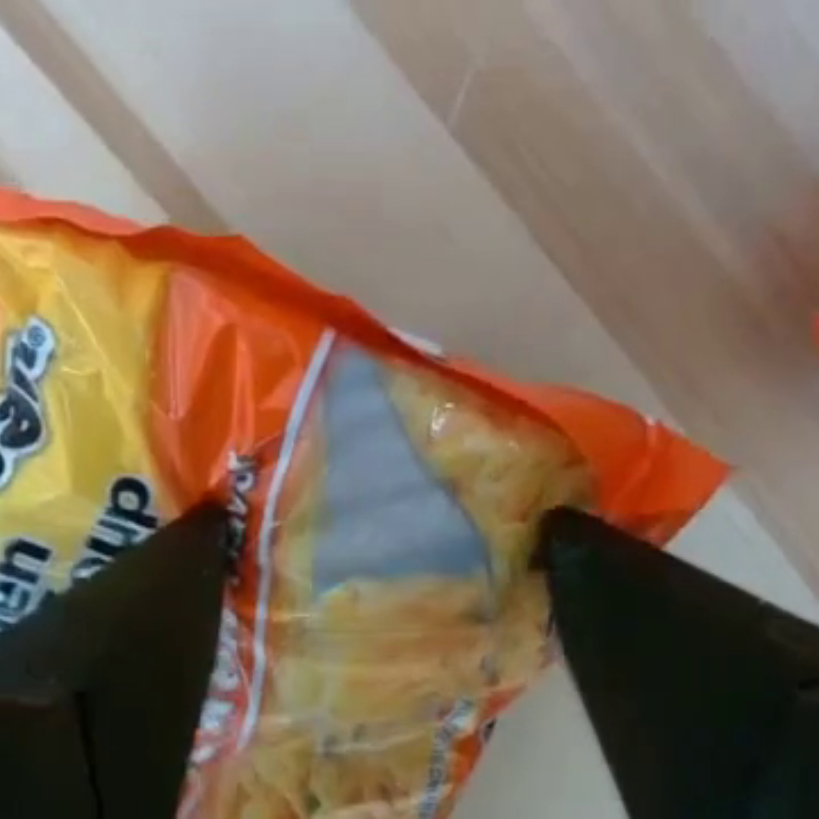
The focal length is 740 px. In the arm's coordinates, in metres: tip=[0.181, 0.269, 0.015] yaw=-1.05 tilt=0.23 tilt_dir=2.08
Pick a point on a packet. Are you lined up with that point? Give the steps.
Packet: at (267, 547)
Where the gripper would land: (386, 541)
Gap right in the picture ~ -0.013 m
Gap up in the picture ~ 0.006 m
Picture right, in the arm's axes = (cos(yaw), sin(yaw)) = (cos(-1.05), sin(-1.05)) = (0.498, -0.867)
Picture up, in the arm's axes = (-sin(yaw), cos(yaw)) = (0.867, 0.498)
Move = gap right * picture right + gap up * picture up = -0.013 * (0.498, -0.867) + 0.006 * (0.867, 0.498) = (-0.001, 0.014) m
Goal = tip + move = (0.181, 0.269) + (-0.001, 0.014) = (0.180, 0.283) m
Distance to move = sqrt((-0.001)**2 + 0.014**2) = 0.014 m
Lined up (within 0.02 m)? 0.014 < 0.02, so yes
